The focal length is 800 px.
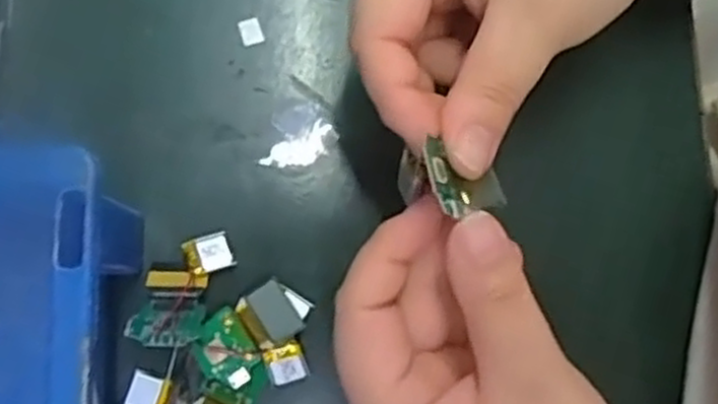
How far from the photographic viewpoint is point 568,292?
1.083 feet

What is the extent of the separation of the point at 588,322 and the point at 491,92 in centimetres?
13.1

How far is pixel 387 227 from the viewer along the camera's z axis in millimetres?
240

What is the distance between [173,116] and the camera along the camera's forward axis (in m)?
0.304

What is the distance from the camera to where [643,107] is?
0.343 meters

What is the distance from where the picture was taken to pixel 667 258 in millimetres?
328

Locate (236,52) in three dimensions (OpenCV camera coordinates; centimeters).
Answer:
(-4.9, -5.9, 31.0)

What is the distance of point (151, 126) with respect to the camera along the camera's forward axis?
30.2 centimetres

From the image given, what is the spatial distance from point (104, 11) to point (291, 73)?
7.8cm

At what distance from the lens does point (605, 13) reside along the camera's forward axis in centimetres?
24.0

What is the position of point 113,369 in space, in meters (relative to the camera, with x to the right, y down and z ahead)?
(-0.089, 0.060, 0.292)

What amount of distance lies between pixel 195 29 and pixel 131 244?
8.7 centimetres

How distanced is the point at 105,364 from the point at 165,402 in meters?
0.025

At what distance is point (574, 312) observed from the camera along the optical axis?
32.6 cm

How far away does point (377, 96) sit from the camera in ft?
0.767

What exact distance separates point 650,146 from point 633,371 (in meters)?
0.093

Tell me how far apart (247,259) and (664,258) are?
6.56 inches

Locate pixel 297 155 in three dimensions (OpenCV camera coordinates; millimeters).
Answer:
(-24, -18, 307)
